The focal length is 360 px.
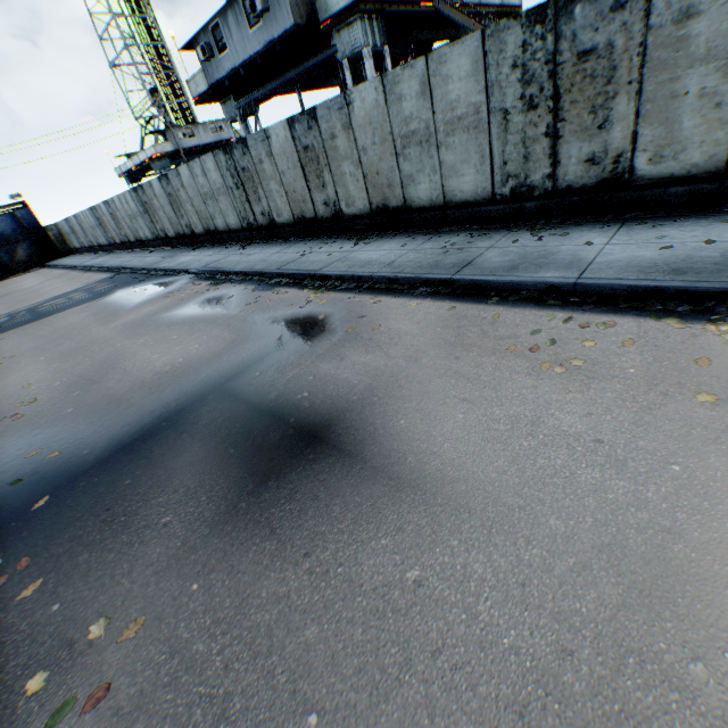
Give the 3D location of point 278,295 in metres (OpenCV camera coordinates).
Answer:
(-2.03, -1.62, 8.59)

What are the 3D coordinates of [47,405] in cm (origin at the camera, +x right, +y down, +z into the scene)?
(-560, 73, 644)

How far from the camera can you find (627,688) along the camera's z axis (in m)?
1.73

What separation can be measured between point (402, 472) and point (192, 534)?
190 cm

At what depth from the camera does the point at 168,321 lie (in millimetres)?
9031

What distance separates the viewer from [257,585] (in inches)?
104

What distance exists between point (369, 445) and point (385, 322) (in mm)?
2722

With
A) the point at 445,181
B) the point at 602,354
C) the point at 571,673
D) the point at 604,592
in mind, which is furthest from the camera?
the point at 445,181

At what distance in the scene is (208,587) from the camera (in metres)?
2.71

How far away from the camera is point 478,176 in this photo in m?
7.96

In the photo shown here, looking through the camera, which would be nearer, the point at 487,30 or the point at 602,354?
the point at 602,354

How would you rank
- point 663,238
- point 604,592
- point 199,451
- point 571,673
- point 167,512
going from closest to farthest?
1. point 571,673
2. point 604,592
3. point 167,512
4. point 199,451
5. point 663,238

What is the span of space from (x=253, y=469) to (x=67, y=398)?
5.01 metres

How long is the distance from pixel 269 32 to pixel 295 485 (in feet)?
56.5

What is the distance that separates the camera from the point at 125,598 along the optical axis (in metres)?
2.80

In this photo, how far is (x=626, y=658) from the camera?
71.6 inches

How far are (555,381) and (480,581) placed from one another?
85.7 inches

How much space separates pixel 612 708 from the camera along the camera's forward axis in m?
1.69

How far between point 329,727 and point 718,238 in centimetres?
689

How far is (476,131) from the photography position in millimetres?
7512

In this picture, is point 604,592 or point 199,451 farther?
point 199,451

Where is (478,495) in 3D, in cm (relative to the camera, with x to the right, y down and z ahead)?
(88, 101, 279)

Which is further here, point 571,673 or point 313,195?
point 313,195
